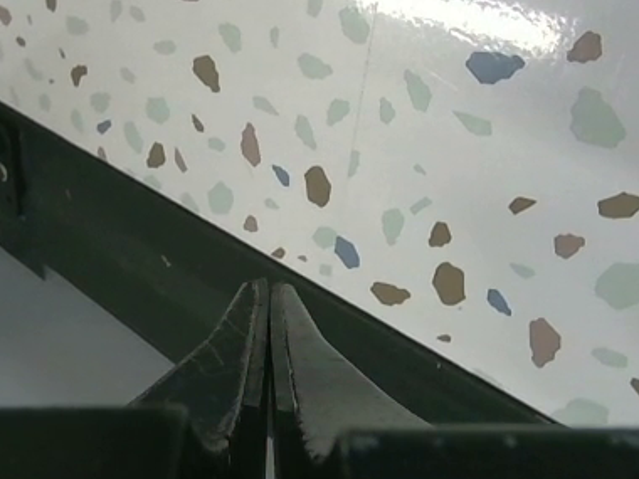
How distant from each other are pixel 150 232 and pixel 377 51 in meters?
0.191

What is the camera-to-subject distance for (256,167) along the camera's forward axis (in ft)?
1.020

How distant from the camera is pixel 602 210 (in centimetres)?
22.0

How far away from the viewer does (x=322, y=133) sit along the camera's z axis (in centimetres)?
27.9

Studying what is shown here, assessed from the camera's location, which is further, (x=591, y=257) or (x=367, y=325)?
(x=367, y=325)

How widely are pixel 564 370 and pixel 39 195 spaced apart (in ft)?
1.160

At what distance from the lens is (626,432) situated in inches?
1.35

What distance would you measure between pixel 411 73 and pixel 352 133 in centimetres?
3.8

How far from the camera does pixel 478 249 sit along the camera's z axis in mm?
255

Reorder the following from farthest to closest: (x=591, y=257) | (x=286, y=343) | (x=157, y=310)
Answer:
1. (x=157, y=310)
2. (x=591, y=257)
3. (x=286, y=343)

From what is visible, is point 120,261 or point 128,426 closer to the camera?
point 128,426

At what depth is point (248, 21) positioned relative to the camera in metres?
0.280

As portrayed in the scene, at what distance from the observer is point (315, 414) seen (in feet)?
0.250

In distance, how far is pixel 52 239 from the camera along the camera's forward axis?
1.492 ft

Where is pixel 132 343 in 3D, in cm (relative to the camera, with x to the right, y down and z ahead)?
(-12.6, 7.0, 44.0)

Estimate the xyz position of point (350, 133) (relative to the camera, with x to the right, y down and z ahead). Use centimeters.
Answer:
(1.2, -4.3, 27.0)

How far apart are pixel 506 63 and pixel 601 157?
0.043 metres

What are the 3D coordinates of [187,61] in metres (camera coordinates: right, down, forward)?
(-0.064, -0.086, 0.313)

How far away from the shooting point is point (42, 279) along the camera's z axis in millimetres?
491

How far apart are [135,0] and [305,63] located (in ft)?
0.357

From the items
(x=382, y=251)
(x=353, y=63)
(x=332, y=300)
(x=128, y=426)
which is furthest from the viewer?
(x=332, y=300)

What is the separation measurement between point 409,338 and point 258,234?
0.295 feet

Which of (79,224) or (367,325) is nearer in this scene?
(367,325)
